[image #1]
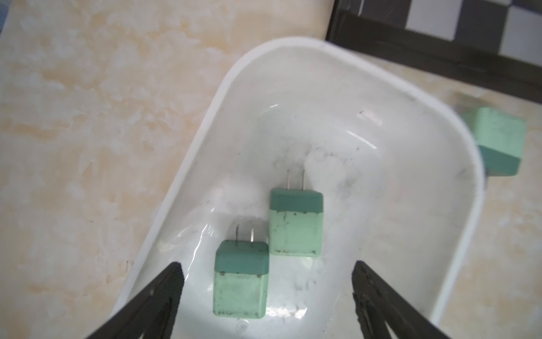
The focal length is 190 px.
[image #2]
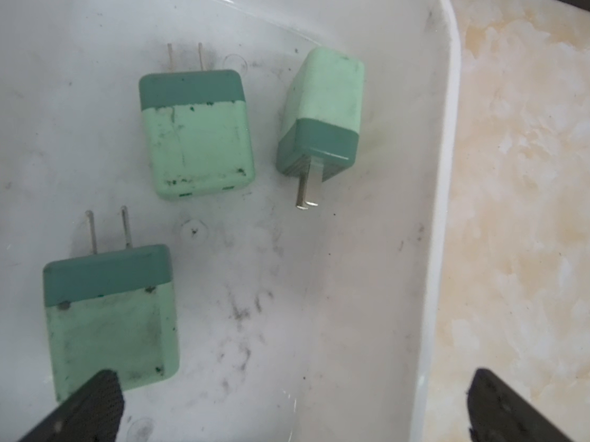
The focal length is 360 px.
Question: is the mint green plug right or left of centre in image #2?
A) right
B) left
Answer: B) left

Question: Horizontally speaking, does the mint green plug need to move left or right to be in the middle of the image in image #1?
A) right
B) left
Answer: B) left

